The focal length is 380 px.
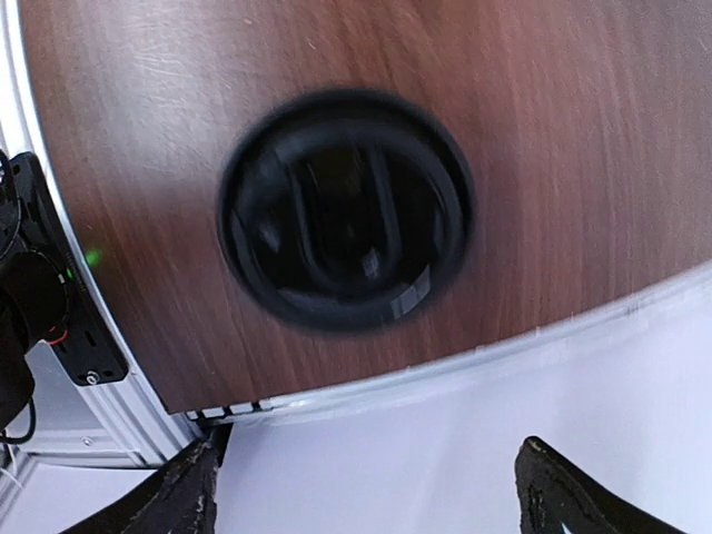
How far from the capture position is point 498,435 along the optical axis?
277mm

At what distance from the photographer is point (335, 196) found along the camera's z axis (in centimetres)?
11.2

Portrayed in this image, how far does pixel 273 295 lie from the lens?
0.124 metres

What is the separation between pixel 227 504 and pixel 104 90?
33.5 cm

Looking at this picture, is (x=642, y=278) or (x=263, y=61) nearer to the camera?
(x=263, y=61)

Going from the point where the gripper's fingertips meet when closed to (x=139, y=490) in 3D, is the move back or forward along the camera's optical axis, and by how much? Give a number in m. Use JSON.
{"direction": "back", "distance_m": 0.030}

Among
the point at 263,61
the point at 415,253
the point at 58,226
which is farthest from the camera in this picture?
the point at 58,226

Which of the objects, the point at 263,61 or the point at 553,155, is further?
the point at 553,155

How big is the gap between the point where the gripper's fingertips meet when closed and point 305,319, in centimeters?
5.4

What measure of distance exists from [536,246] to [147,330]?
30.1 centimetres

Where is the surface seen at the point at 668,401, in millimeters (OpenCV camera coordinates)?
(266, 118, 237)

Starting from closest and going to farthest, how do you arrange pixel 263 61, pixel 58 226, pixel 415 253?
pixel 415 253 < pixel 263 61 < pixel 58 226

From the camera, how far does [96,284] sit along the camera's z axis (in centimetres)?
24.1

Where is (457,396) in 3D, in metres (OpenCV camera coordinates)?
(0.090, 0.123, 0.330)

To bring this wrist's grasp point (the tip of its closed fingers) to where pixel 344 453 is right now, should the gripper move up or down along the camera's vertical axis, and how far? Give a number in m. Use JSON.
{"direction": "down", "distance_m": 0.110}

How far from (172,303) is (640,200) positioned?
0.373m

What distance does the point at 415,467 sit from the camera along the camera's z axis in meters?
0.270

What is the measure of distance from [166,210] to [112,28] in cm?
13.2

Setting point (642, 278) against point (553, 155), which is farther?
point (642, 278)

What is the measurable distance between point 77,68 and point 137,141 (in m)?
0.075

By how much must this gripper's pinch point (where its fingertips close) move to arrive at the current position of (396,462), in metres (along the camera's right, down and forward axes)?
(0.027, 0.108, 0.189)

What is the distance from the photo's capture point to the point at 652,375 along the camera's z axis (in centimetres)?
26.8

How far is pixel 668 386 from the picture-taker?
250 mm

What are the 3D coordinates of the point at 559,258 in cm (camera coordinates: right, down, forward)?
(15.0, -0.5, 26.0)

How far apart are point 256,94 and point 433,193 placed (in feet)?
0.485

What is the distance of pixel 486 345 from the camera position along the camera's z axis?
0.933 ft

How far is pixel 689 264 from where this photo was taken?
0.275 meters
